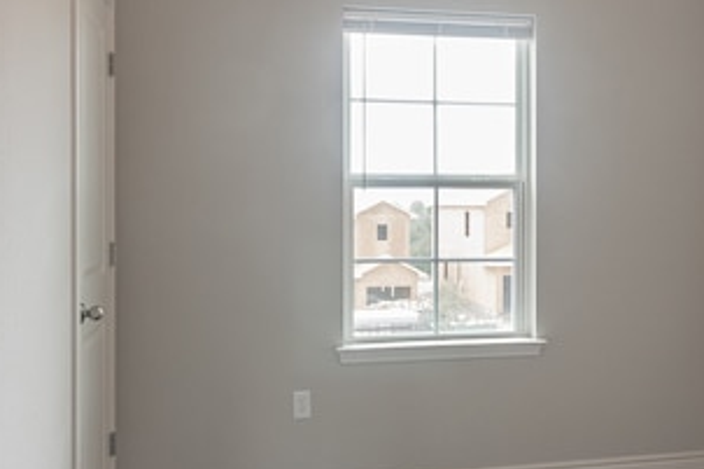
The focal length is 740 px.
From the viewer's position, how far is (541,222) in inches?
135

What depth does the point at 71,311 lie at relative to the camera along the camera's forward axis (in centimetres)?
236

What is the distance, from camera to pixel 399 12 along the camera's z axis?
3.30 m

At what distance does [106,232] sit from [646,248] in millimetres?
2465

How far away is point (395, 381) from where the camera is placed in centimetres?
335

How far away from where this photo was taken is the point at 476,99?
11.2 feet

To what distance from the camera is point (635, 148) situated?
3.48 m

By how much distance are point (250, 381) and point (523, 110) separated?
5.79 ft

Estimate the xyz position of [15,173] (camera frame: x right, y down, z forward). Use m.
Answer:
(-0.79, -0.15, 1.82)

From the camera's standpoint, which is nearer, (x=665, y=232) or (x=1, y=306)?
(x=1, y=306)

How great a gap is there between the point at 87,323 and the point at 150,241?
1.75 feet

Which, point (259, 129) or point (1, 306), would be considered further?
point (259, 129)

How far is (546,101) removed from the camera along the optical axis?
341cm

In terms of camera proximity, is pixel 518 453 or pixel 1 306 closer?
pixel 1 306

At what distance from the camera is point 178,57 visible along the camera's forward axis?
125 inches

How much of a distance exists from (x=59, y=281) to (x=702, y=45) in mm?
3082

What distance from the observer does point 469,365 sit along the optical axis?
341 centimetres

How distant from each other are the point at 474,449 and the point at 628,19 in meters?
2.18

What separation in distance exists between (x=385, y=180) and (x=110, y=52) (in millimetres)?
1268

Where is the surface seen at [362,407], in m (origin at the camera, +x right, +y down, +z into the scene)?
(0.06, 0.77, 3.34)

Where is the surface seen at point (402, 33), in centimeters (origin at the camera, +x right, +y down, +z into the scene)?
(24, -92, 334)
